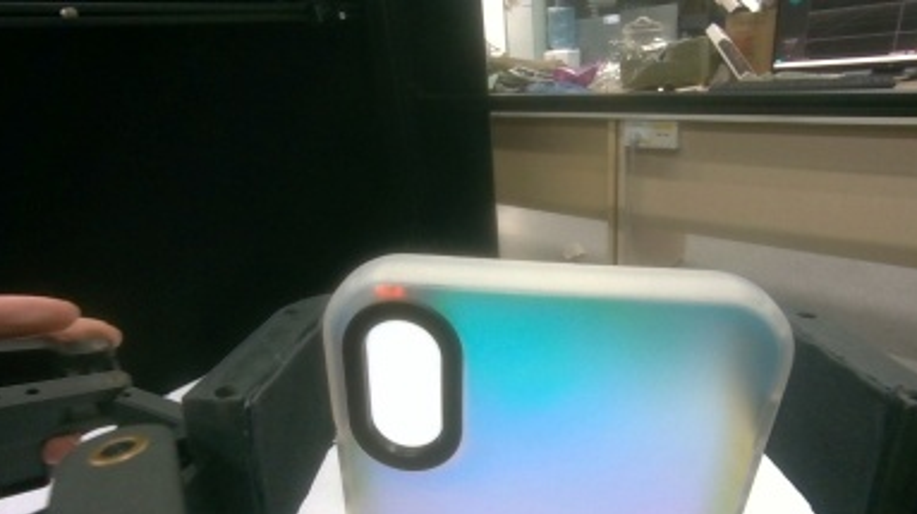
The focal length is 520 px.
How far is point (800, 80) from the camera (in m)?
1.436
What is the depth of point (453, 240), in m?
1.597
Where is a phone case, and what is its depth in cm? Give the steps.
Pixel: (614, 369)
Opposite edges: (336, 414), (774, 414)
Apparent size = 774 - 336 = 438 px
Real size ≈ 6.9 cm
Distance = focal length * real size / apparent size = 520 * 6.9 / 438 = 8.2 cm
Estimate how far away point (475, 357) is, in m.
0.078
